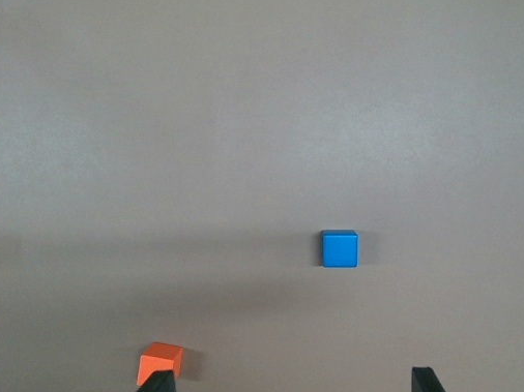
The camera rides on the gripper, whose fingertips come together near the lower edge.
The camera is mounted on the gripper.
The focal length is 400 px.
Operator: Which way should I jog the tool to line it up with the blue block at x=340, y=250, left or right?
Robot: Right.
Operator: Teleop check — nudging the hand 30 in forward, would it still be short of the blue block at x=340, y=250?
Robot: No.
